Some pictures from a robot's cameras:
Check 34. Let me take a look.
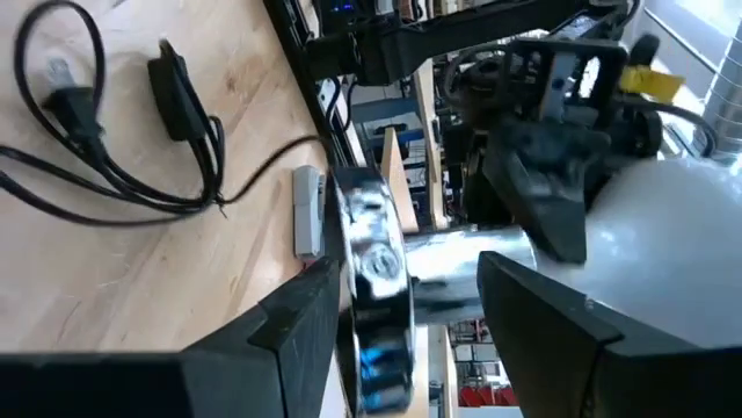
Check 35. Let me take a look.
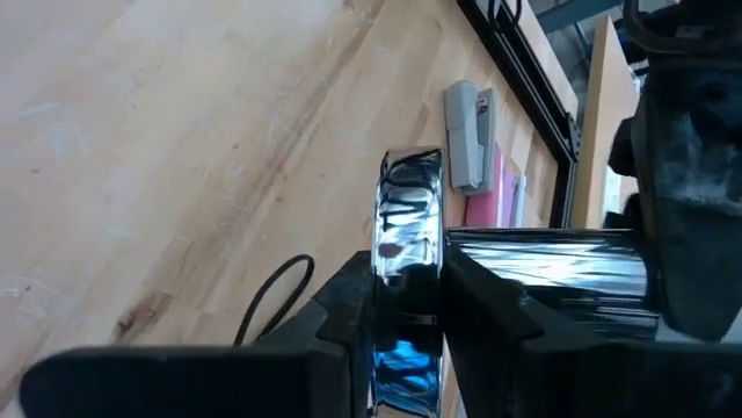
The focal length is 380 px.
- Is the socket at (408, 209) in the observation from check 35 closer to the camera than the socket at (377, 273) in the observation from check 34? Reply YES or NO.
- YES
